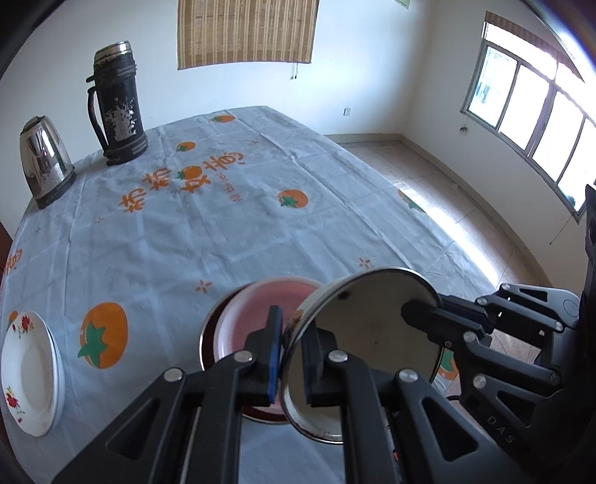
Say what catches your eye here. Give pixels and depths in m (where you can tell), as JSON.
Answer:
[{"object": "table", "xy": [223, 223], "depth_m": 0.334}, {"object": "black thermos", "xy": [117, 104]}, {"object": "steel kettle", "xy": [44, 159]}, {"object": "white enamel bowl", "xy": [372, 335], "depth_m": 0.140}]

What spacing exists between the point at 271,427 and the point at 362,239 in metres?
0.286

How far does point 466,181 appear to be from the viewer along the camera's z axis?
7.408ft

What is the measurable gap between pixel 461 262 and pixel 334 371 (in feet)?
1.344

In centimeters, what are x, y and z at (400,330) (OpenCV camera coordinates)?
(7.3, 5.1, 13.4)

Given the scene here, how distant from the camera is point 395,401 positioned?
61mm

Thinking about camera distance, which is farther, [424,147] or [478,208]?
[424,147]

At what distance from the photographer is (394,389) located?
0.063m

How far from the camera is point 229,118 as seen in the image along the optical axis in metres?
0.640

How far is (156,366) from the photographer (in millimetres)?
194

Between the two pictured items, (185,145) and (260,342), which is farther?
(185,145)

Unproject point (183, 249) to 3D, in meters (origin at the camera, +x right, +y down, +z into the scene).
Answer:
(-0.151, -0.007, 0.295)

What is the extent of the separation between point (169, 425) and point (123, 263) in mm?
309

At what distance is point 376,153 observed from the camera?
2498 millimetres

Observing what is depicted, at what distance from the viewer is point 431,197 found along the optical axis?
202.9 cm

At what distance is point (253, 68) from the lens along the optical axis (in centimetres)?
139.4

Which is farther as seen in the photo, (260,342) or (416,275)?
(416,275)

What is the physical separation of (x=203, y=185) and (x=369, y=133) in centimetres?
293.4
